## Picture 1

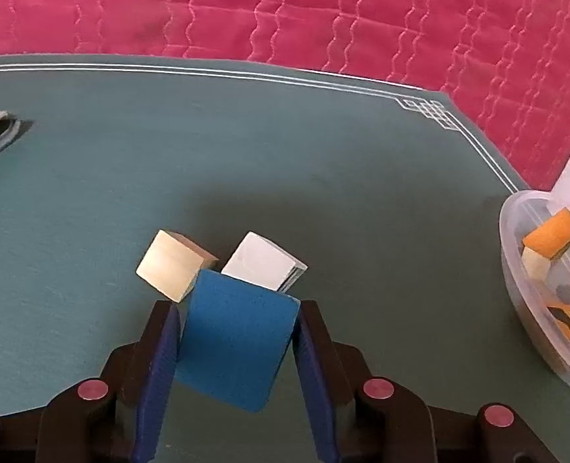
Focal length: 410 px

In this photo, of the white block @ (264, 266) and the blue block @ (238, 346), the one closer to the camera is the blue block.
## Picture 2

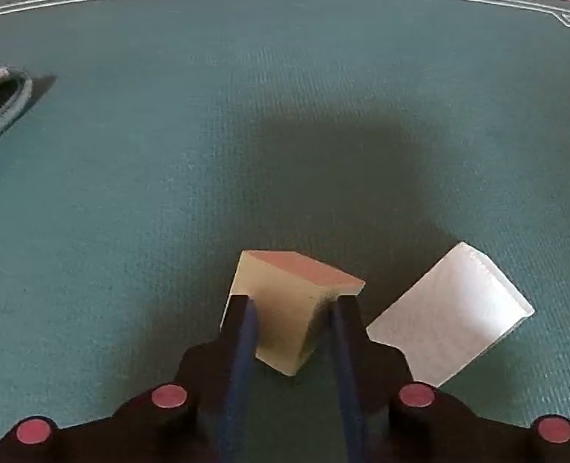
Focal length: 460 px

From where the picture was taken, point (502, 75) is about 0.25 m away.
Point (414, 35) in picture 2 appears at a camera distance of 0.26 m.
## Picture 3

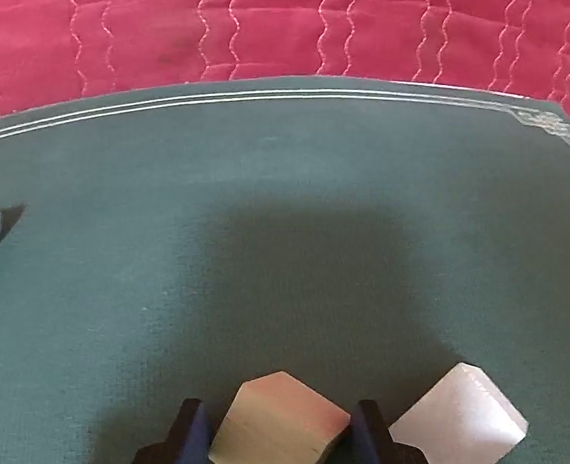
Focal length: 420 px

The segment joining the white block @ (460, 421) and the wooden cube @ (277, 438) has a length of 0.05 m.
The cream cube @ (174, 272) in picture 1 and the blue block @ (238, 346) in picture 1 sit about 0.10 m from each other.
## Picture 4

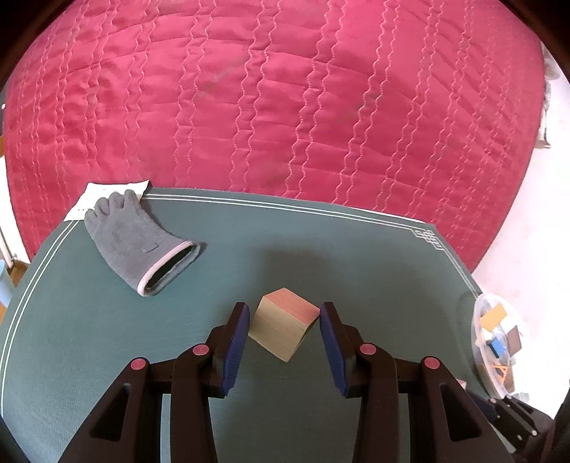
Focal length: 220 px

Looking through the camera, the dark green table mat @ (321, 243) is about 0.31 m away.
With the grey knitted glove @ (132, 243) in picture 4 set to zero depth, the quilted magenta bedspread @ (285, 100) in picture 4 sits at 0.08 m.
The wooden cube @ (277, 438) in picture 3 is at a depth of 0.10 m.
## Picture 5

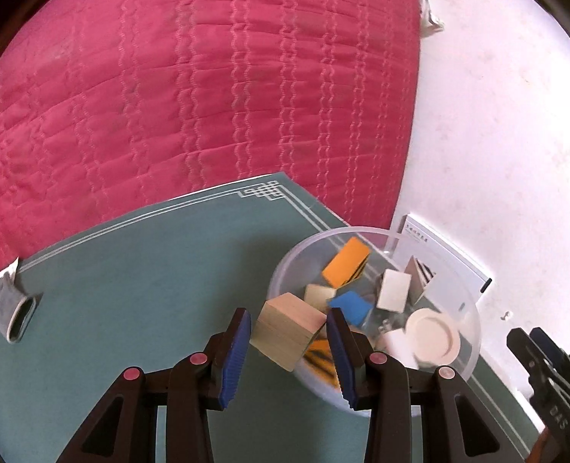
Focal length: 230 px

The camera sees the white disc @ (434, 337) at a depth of 0.17 m.
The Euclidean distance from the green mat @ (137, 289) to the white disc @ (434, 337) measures 0.33 m.
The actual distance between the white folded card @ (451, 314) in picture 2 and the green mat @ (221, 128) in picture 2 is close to 0.13 m.
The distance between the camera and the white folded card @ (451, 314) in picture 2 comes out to 0.12 m.
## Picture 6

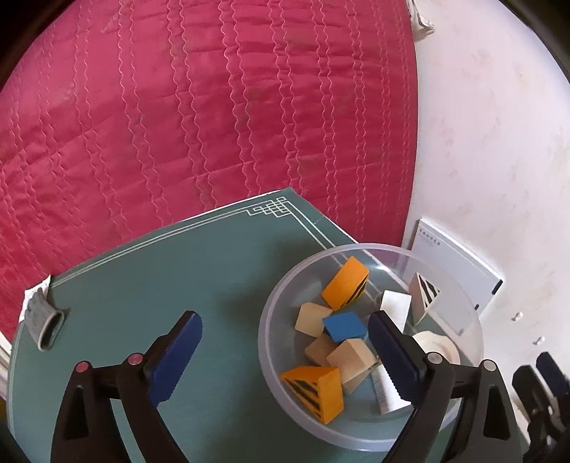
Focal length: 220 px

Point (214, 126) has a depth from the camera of 0.35 m.
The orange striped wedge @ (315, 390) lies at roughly 0.14 m from the camera.
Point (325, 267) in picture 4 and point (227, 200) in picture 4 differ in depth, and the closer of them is point (325, 267) in picture 4.
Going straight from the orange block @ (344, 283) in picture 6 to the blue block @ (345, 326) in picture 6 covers 0.05 m.
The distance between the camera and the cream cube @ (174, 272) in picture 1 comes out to 0.20 m.
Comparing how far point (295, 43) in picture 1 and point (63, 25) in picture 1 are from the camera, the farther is point (295, 43) in picture 1.
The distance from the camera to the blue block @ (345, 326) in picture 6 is 0.19 m.
